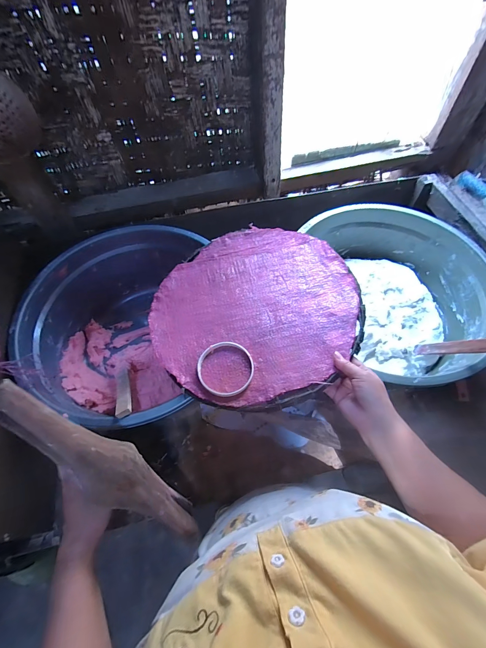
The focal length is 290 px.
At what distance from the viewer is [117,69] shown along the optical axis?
57.2 cm

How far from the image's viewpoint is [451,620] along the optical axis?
0.552ft

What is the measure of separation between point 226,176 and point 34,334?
587mm

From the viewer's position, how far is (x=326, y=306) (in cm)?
48.8

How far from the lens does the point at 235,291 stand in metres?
0.525

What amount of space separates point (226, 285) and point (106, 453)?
1.080 ft

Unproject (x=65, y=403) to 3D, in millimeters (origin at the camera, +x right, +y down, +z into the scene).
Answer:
(-302, 136, 486)

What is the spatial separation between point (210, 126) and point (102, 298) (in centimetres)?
47.6

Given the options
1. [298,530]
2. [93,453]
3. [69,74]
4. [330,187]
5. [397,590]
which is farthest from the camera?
[330,187]

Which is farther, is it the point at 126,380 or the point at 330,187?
the point at 330,187

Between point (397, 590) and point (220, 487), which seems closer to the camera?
point (397, 590)

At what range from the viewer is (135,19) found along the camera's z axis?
0.520 metres

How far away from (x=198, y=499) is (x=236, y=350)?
0.290 m

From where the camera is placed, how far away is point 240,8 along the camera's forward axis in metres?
0.526

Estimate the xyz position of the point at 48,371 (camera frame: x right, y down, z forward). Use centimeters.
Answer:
(-35.4, 8.9, 52.3)

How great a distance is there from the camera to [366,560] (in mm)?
220

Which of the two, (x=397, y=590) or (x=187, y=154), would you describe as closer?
(x=397, y=590)

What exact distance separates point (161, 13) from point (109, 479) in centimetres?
74.0

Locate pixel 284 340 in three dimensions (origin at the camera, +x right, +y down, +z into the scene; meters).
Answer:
(0.069, 0.028, 0.468)

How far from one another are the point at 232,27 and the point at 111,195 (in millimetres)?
423

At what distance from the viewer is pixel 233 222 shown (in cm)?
92.4

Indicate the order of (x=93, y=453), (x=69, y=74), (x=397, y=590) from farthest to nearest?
(x=69, y=74) > (x=93, y=453) > (x=397, y=590)

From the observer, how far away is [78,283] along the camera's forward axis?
0.639 m
